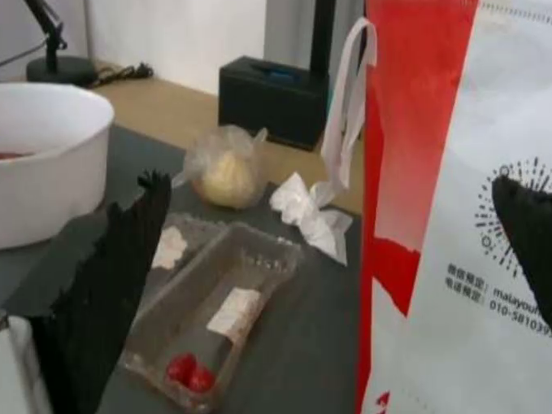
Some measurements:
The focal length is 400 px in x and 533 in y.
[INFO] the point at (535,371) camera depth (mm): 197
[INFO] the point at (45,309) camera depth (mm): 71
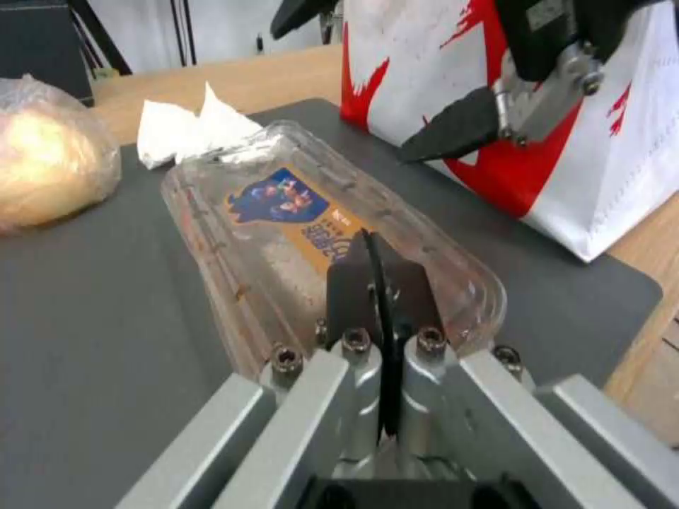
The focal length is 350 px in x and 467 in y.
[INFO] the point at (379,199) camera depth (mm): 281
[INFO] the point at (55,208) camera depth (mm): 240
